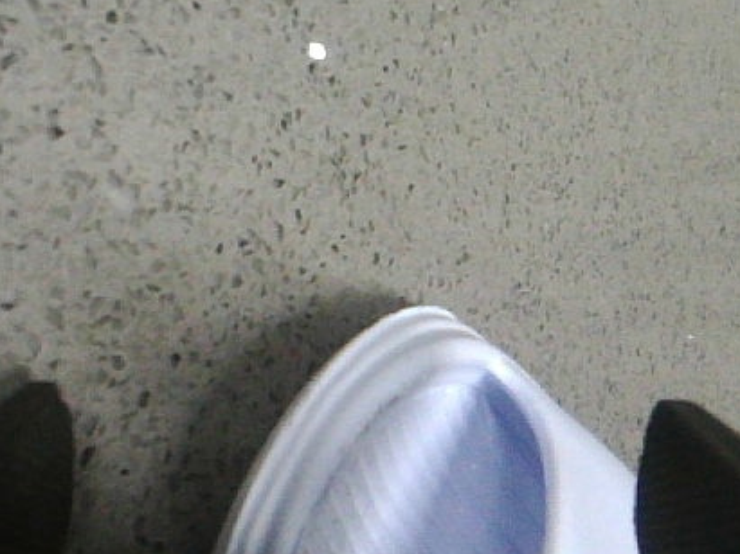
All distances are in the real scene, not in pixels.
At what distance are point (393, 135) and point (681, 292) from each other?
6.18 inches

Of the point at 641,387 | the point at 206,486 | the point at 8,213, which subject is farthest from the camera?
the point at 641,387

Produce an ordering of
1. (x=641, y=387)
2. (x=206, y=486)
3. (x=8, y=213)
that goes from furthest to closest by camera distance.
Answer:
(x=641, y=387), (x=206, y=486), (x=8, y=213)

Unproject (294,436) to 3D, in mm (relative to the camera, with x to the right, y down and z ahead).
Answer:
(-11, 23, 130)

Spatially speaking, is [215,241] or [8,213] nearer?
[8,213]

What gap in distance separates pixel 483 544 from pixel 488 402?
26 millimetres

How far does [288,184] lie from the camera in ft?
0.55

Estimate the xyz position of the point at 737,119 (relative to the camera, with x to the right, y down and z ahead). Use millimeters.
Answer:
(149, -64, 359)

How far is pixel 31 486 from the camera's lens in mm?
104

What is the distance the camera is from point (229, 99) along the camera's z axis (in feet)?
0.51

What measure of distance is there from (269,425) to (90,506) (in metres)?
0.04

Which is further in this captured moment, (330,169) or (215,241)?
(330,169)

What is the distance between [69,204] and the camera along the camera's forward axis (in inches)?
5.19

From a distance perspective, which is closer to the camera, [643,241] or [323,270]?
[323,270]

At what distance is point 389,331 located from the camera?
6.01 inches

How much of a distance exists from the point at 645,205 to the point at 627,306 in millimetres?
37

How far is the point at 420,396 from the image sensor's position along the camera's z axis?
16.1cm

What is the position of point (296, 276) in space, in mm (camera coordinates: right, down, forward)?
(-14, 0, 167)

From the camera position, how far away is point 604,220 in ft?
0.87

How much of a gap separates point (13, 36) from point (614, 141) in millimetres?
195

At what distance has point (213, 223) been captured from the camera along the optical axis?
0.15 meters

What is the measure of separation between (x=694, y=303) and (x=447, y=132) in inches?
5.88

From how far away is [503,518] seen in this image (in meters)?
0.17
